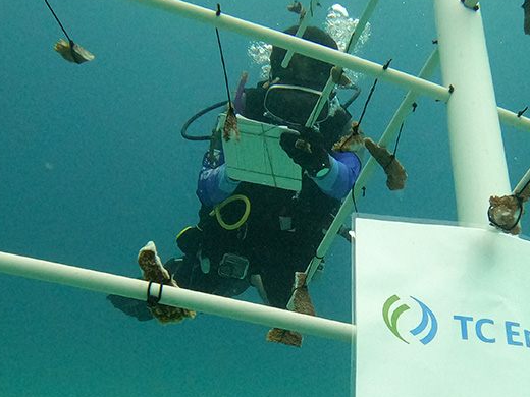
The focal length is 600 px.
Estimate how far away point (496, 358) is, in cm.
63.9
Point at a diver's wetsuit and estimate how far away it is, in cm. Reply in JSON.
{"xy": [267, 220], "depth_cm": 188.2}
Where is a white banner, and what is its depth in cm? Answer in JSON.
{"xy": [481, 339], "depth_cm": 64.3}
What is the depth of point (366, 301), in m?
0.63
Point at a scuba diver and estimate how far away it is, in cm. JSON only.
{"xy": [270, 201], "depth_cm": 187.1}
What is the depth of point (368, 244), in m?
0.65
